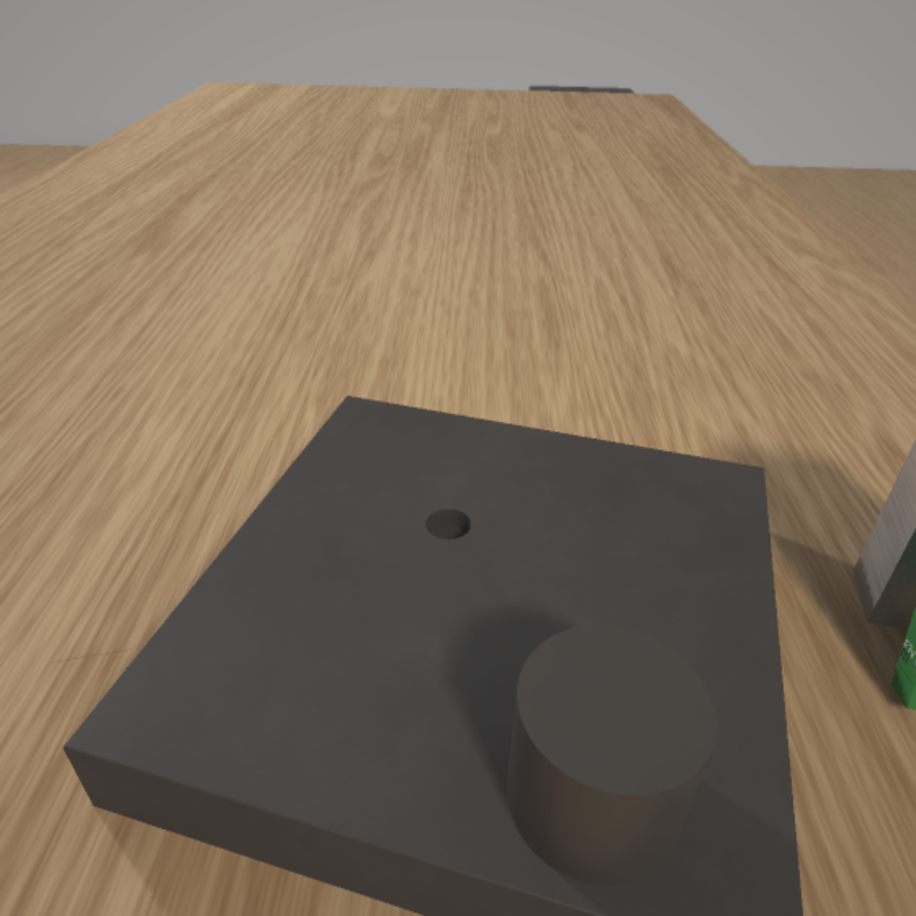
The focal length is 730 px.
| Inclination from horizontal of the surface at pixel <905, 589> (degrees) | 90 |
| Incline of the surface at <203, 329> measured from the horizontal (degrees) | 0 |
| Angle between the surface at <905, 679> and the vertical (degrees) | 0 |
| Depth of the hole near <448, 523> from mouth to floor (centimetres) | 1.0 |
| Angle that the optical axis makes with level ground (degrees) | 36 |
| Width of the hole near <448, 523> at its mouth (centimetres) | 2.0 |
